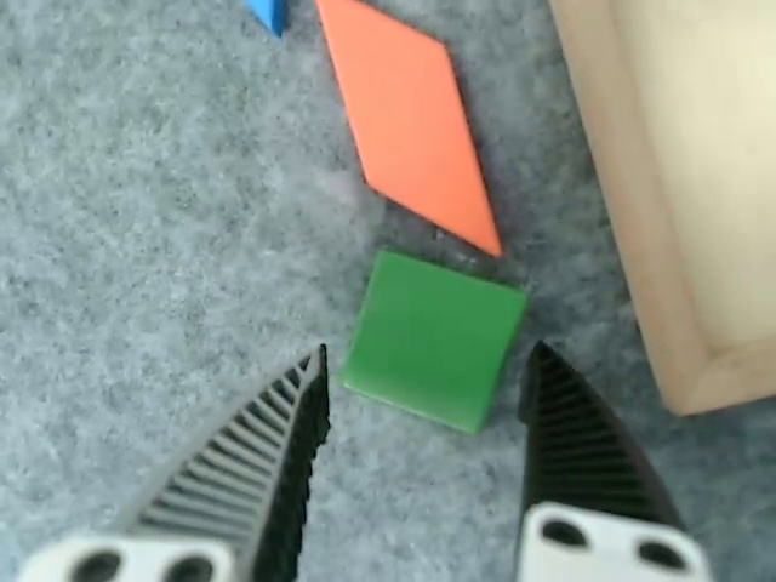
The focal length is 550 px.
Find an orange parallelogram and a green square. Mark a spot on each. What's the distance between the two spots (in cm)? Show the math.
Orange parallelogram: pixel (409, 115), depth ≈ 12.3 cm
Green square: pixel (437, 341), depth ≈ 12.6 cm
Offset in the image plane ≈ 5.1 cm
Depth offset = 12.6 - 12.3 = 0.3 cm
Distance = √(offset in the image plane² + depth offset²) = √(5.1² + 0.3²) = 5.1 cm
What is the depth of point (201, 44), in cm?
13.8
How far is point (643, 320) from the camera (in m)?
0.12
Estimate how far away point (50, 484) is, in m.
0.16
